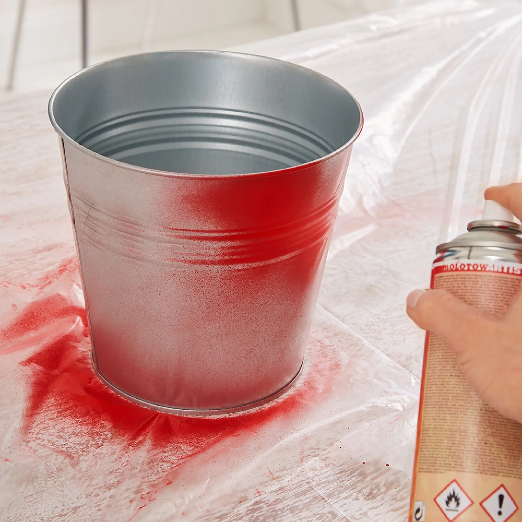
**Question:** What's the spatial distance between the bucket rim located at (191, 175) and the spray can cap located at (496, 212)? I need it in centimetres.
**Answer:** 16.5 centimeters

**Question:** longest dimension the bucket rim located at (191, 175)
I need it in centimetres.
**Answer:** 17.7 centimeters

